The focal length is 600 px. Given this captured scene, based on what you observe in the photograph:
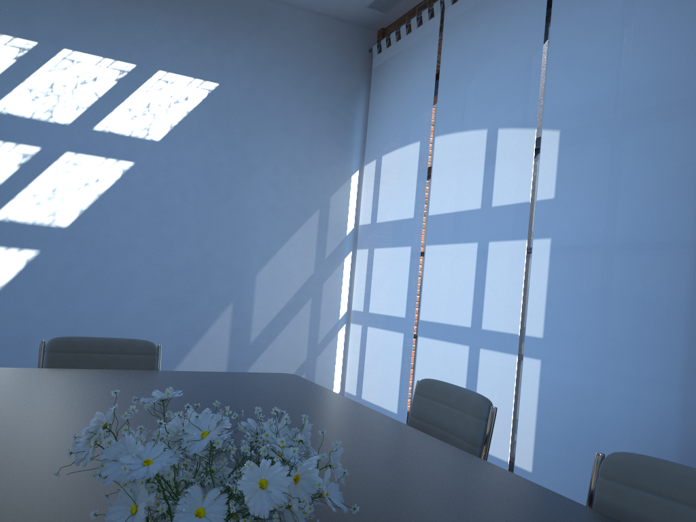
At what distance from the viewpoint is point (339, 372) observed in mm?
6232

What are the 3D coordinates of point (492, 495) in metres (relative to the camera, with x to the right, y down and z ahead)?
(0.33, 0.49, 1.39)

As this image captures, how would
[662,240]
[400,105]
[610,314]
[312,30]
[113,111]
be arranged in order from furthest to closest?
[312,30] > [400,105] > [113,111] > [610,314] > [662,240]

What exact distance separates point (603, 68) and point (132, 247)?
3958 mm

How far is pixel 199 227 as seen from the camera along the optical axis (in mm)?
5570

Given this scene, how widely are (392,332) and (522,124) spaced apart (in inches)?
84.6

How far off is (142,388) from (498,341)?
2.53 meters

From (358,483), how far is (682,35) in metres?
2.89

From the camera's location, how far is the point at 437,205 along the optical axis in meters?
4.90

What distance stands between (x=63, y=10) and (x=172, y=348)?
301cm

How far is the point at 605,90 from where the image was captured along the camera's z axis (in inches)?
136

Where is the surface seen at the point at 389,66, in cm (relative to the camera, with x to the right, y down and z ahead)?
(41, -212, 585)

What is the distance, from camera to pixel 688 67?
2986mm

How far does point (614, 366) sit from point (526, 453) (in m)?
0.87

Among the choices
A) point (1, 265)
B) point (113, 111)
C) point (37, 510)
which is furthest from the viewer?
point (113, 111)

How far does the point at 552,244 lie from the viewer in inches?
146

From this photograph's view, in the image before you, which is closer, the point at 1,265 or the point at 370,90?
the point at 1,265

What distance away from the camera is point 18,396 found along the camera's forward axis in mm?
2001

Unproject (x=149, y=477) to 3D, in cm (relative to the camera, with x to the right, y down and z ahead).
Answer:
(-21, 20, 64)

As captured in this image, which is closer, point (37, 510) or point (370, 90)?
point (37, 510)

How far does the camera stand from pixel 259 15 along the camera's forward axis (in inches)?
227

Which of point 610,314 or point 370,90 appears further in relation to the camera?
point 370,90

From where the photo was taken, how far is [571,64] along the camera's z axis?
12.1 ft
